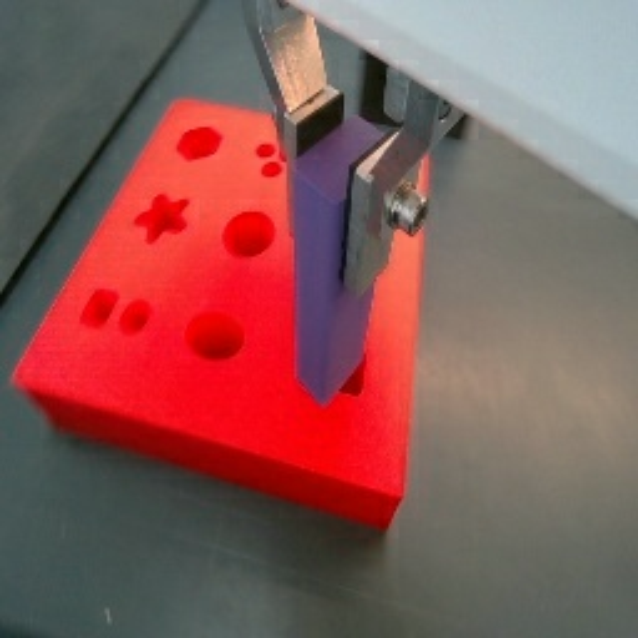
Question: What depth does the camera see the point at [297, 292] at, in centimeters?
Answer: Roughly 15.9 centimeters from the viewpoint.

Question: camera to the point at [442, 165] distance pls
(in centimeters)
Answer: That's 39.8 centimeters.

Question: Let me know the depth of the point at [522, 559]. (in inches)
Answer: Approximately 9.1 inches.

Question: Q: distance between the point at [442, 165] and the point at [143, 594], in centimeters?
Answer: Approximately 37.4 centimeters.

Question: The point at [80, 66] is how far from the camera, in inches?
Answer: 15.3 inches from the camera.

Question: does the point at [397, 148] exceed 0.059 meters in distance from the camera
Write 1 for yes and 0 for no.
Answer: 1

